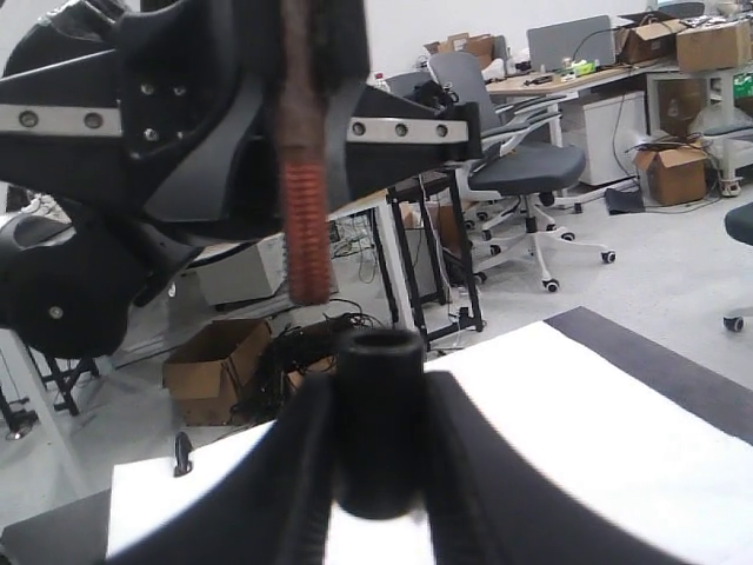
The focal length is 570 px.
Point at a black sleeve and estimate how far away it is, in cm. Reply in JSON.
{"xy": [377, 449], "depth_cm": 10.6}
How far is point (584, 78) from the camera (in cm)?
341.4
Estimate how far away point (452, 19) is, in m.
4.334
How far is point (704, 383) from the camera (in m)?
0.655
